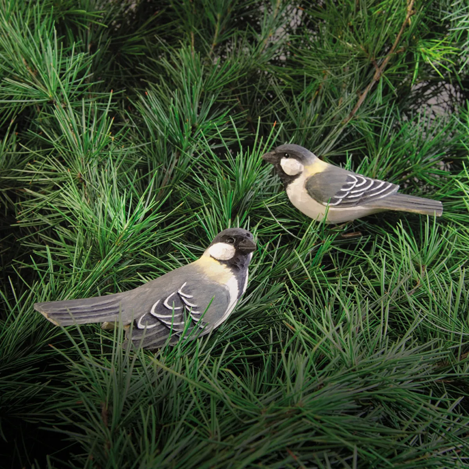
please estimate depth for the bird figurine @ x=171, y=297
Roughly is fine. ~17 inches
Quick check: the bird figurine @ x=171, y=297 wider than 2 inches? Nope
